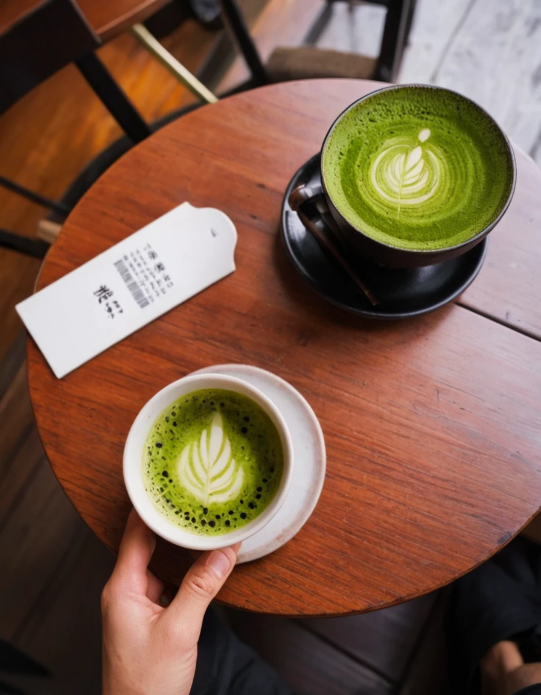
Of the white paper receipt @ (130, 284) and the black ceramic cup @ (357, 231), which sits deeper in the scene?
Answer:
The white paper receipt.
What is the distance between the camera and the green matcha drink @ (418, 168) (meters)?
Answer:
About 0.51 meters.
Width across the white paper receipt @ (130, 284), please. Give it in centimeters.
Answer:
About 6 centimeters.
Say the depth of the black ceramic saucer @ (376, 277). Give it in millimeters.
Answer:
About 540 millimeters.
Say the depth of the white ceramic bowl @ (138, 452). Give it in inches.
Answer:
About 19 inches.
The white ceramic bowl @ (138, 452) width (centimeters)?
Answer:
About 10 centimeters.
